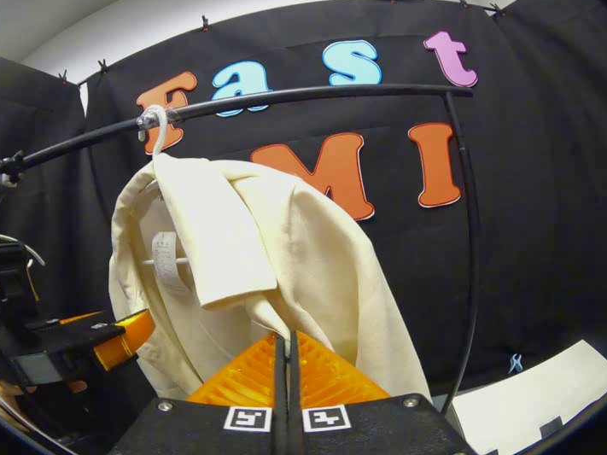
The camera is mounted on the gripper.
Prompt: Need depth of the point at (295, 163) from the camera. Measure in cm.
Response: 84.0

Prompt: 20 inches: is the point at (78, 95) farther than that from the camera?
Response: Yes.

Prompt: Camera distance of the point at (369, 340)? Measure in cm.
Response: 16.2

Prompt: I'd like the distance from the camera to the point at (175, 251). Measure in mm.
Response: 264

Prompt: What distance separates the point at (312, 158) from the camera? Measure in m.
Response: 0.832

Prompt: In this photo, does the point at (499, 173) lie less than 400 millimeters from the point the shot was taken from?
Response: No.

